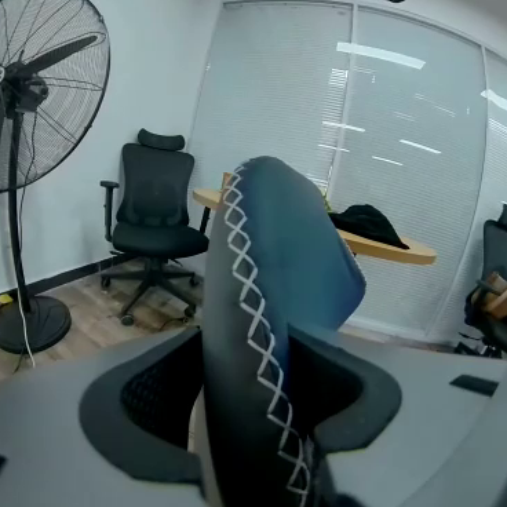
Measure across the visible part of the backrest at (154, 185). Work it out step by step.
Actual span ≈ 42.6 cm
Edges: (124, 183), (188, 188)
Span in pixels = √((188 − 124)² + (188 − 183)²) = 64 px
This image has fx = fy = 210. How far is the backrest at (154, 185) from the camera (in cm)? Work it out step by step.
Depth = focal length × actual span ÷ span in pixels = 210 × 42.6 ÷ 64 = 139.8 cm
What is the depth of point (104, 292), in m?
1.123
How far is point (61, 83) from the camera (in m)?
0.473
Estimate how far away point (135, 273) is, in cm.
124.9
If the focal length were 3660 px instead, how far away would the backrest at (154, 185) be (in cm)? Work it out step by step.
Depth = focal length × actual span ÷ span in pixels = 3660 × 42.6 ÷ 64 = 2436.2 cm
